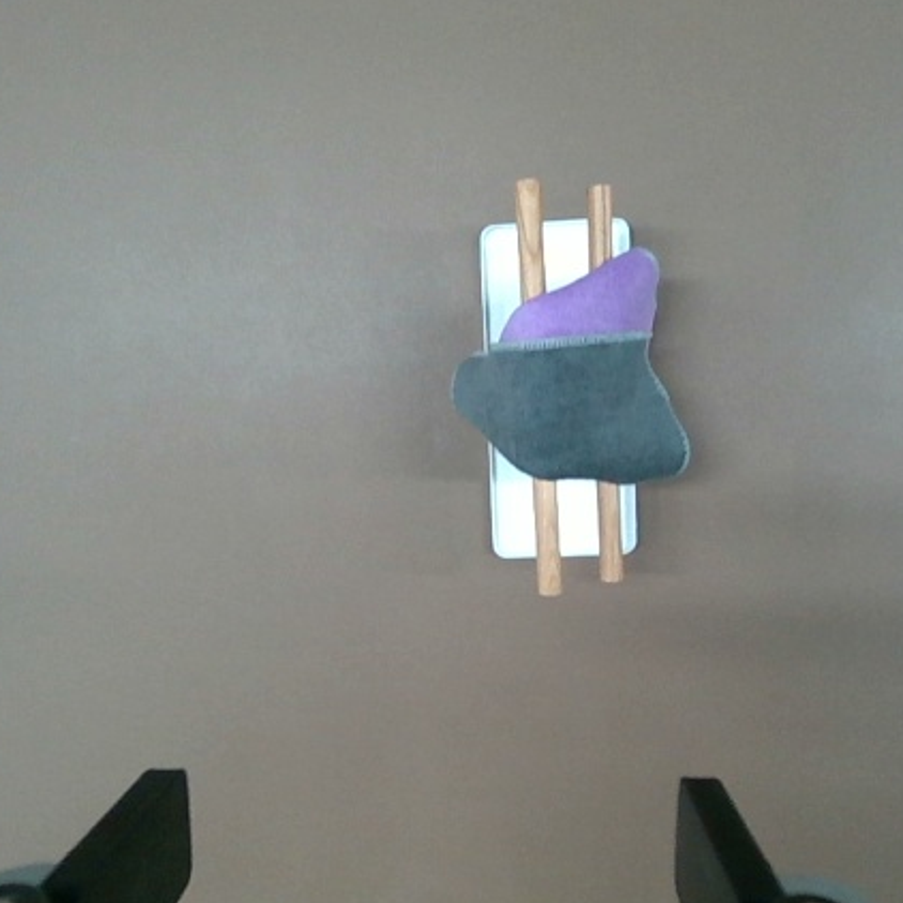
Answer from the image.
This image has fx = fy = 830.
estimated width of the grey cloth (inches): 3.1
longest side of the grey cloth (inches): 4.8
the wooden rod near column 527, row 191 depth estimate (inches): 18.4
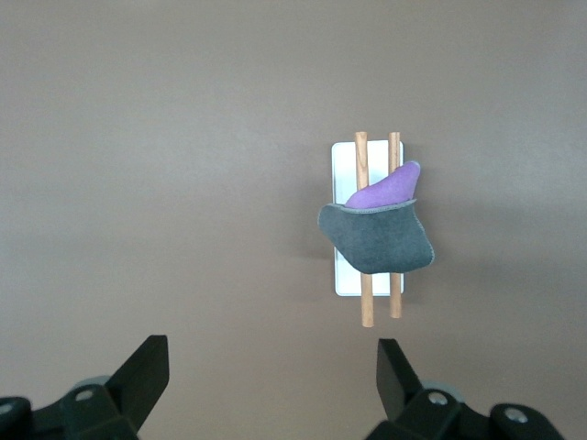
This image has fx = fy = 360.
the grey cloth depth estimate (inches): 16.8
